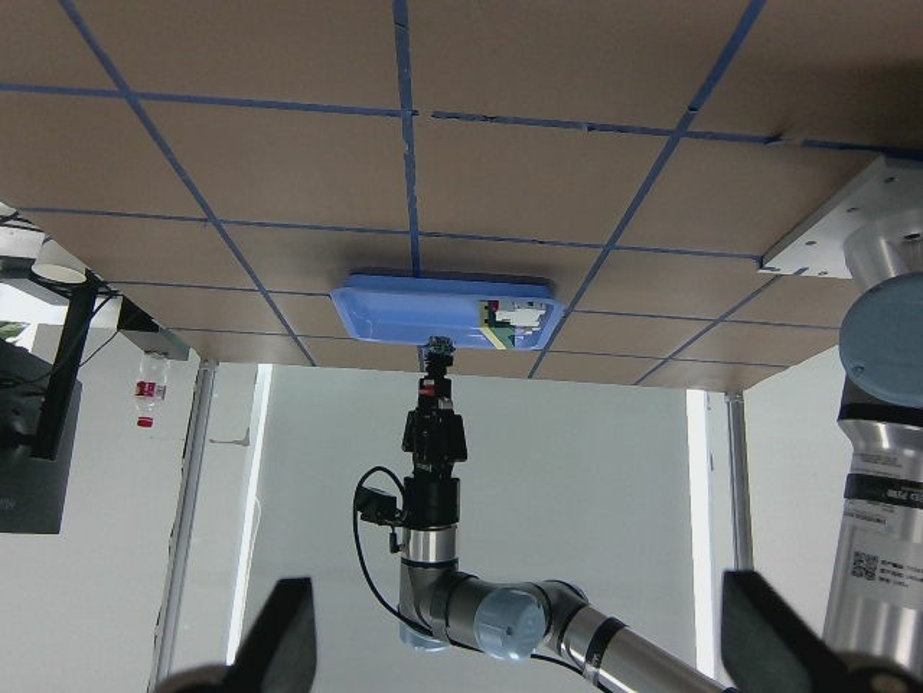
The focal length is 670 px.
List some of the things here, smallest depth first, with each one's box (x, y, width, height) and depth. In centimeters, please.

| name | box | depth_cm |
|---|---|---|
| black monitor | [0, 339, 81, 195] | 123.8 |
| clear plastic bottle | [134, 352, 35, 75] | 145.1 |

